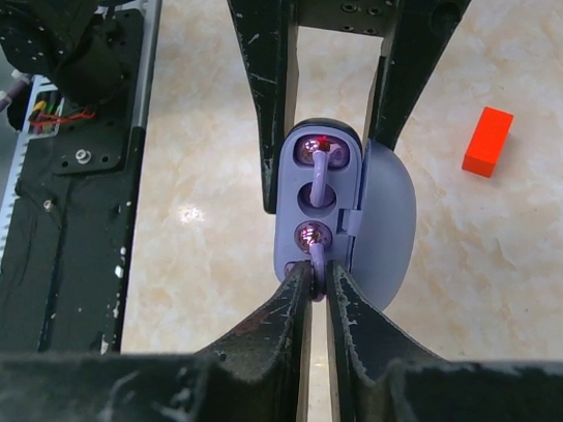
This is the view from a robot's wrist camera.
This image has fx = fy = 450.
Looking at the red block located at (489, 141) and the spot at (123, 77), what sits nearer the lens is the red block located at (489, 141).
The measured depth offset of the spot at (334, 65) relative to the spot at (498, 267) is 4.2 inches.
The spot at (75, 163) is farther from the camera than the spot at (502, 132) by 4.0 inches.
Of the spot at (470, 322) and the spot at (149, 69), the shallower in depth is the spot at (470, 322).
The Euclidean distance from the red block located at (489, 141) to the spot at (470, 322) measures 5.6 inches.
